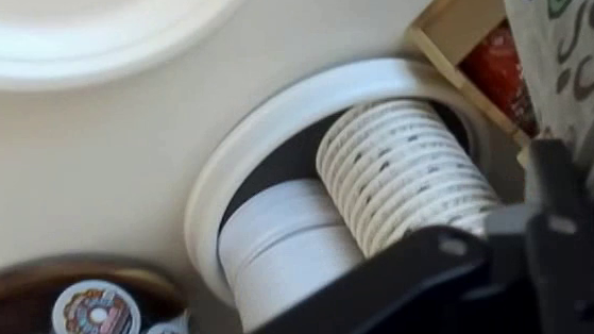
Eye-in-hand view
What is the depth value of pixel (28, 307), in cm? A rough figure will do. 49
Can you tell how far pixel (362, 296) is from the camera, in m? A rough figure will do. 0.11
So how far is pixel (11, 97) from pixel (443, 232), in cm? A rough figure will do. 36
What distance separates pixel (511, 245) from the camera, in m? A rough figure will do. 0.13
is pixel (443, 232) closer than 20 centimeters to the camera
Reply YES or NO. YES
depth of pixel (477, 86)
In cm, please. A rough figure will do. 48
